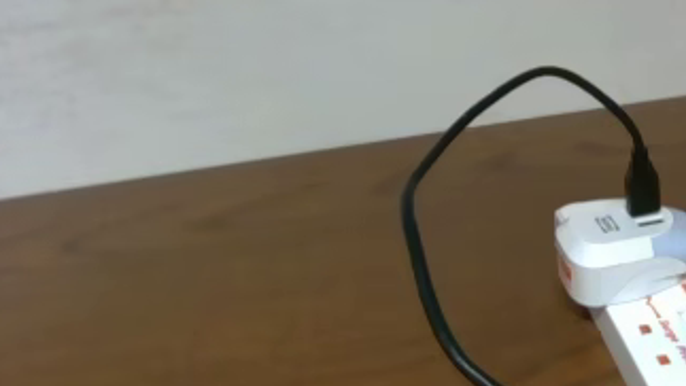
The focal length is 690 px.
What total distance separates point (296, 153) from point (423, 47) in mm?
147

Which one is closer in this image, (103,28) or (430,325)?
(430,325)

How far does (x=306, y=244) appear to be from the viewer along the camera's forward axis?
486 mm

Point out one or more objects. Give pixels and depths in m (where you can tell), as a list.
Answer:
- black cable (464,361)
- adapter (621,247): 0.319 m

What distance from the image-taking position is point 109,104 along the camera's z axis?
615 mm

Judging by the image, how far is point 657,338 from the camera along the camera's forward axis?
297mm

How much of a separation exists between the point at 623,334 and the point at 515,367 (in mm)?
57

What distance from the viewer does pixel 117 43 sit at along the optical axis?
0.592 metres

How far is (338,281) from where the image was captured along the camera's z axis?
439mm

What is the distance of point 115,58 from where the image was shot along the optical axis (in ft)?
1.962

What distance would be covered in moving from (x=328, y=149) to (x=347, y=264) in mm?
194

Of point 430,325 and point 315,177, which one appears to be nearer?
point 430,325

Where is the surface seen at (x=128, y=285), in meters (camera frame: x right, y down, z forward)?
(-0.140, 0.063, 0.486)

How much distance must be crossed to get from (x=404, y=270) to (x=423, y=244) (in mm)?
30

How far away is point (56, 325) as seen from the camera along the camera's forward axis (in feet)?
1.503

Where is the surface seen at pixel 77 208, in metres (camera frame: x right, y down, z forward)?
(-0.215, 0.015, 0.613)

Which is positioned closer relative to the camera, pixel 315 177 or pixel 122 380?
pixel 122 380

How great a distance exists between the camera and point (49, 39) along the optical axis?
0.592 meters
